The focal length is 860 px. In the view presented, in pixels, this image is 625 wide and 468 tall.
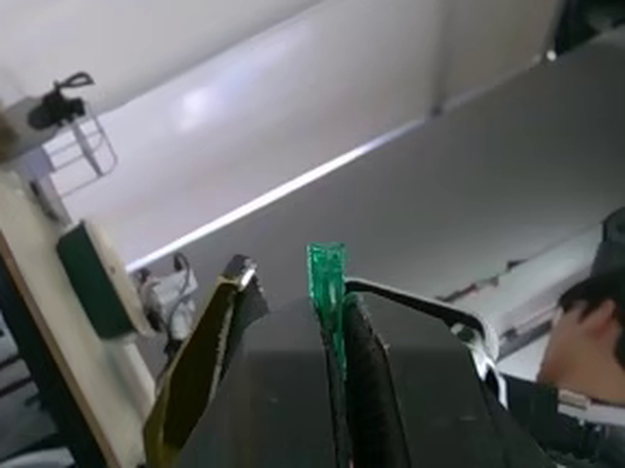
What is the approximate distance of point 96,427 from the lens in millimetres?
1152

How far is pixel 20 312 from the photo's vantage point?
1145 millimetres

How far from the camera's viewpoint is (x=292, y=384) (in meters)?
0.073

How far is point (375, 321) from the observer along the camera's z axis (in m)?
0.088

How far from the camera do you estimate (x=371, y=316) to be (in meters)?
0.089

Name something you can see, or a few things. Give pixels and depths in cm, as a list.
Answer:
- teal fuse [327, 277]: 9.9 cm

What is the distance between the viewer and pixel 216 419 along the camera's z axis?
2.84 inches

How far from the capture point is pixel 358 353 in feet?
0.283

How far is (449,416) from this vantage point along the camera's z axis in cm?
7.0
